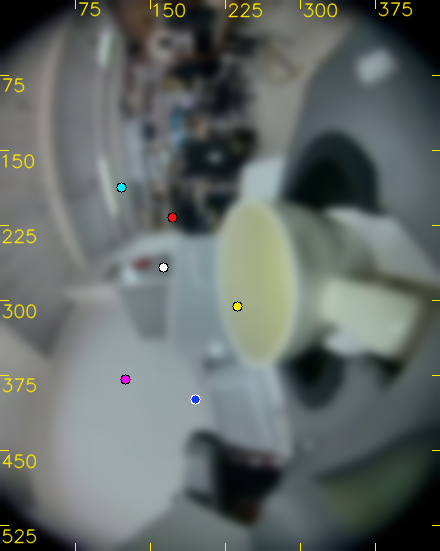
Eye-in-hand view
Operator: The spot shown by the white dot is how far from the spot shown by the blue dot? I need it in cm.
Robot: It's about 87.9 cm.
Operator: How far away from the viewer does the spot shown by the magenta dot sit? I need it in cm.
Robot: About 70.2 cm from the camera.
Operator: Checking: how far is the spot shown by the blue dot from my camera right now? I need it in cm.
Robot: 66.8 cm or so.
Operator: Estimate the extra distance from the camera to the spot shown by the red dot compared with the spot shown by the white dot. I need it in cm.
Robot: My estimate is 203.9 cm.
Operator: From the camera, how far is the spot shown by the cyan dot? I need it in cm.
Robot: Around 225.9 cm.
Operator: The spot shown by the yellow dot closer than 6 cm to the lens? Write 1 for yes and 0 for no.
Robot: 0
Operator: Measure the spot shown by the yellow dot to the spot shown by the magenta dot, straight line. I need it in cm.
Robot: The distance is about 118.7 cm.
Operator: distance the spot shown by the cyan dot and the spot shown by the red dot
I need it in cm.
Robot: Somewhere around 140.3 cm.
